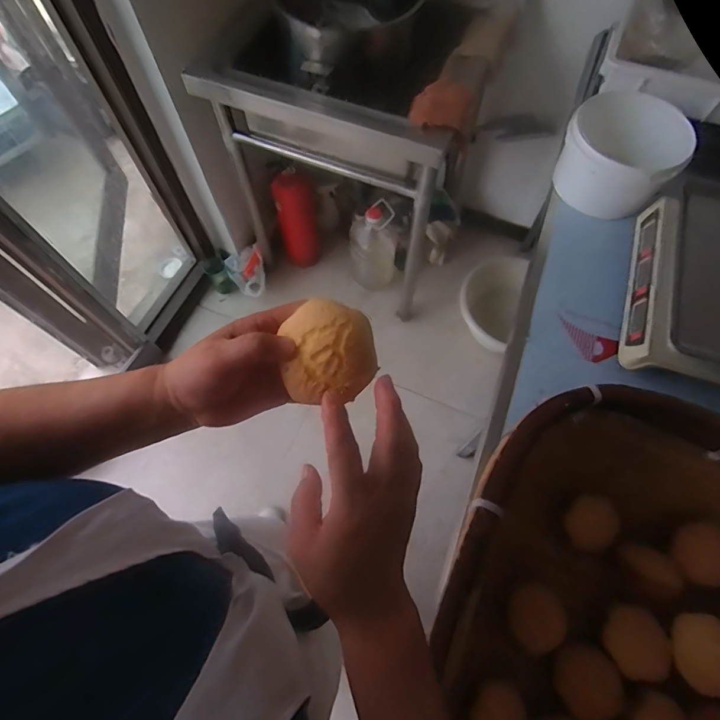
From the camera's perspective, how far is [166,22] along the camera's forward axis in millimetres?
1192

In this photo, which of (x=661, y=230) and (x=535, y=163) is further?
(x=535, y=163)

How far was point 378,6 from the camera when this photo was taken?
37.61 inches

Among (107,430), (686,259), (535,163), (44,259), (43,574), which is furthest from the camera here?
(535,163)

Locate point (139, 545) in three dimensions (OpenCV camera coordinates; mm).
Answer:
(-139, 117, 269)

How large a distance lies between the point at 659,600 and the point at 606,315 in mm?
401

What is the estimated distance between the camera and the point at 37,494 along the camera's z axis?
27.1 cm

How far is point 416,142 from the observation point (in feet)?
2.707

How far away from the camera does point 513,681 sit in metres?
0.469

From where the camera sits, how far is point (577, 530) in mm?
532

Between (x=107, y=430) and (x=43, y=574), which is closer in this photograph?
(x=43, y=574)

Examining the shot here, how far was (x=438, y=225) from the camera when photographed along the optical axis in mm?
1382

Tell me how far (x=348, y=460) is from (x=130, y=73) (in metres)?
1.426

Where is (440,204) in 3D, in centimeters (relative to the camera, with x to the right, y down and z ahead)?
(28.2, -54.9, 149.7)

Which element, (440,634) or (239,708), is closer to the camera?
(239,708)

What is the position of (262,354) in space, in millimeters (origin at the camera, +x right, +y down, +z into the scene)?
(-65, -4, 284)

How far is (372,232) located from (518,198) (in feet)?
1.620

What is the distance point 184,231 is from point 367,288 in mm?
714

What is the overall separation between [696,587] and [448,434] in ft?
2.253

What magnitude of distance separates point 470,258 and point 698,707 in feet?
4.232

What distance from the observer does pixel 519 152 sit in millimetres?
1277

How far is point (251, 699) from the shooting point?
0.242 metres

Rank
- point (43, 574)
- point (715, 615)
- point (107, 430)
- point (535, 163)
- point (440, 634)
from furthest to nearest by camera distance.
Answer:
point (535, 163)
point (715, 615)
point (440, 634)
point (107, 430)
point (43, 574)
